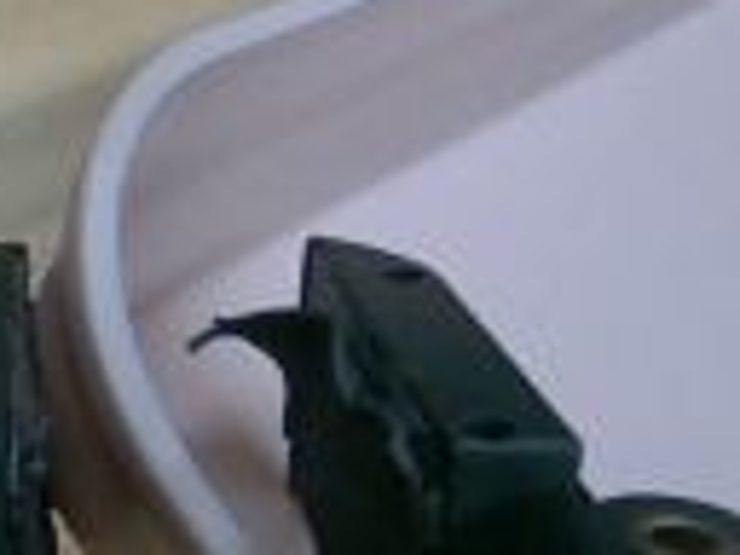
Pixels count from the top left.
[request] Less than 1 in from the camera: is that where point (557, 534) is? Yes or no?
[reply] no
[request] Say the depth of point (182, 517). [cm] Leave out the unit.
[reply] 9.5
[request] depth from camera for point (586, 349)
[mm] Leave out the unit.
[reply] 214
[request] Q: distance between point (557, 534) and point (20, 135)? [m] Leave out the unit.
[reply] 0.184
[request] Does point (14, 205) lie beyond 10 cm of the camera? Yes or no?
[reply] yes
